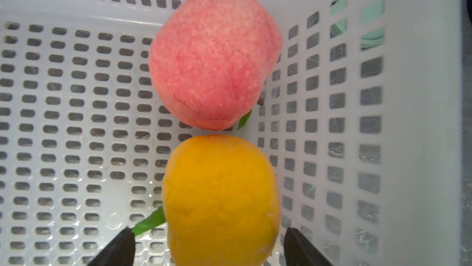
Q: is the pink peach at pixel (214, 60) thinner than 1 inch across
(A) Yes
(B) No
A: B
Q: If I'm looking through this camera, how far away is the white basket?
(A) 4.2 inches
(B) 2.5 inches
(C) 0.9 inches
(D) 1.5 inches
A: B
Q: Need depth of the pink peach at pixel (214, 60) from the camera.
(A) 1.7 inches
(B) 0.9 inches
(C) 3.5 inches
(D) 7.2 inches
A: C
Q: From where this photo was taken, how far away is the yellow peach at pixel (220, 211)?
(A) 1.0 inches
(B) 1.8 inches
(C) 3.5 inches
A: C
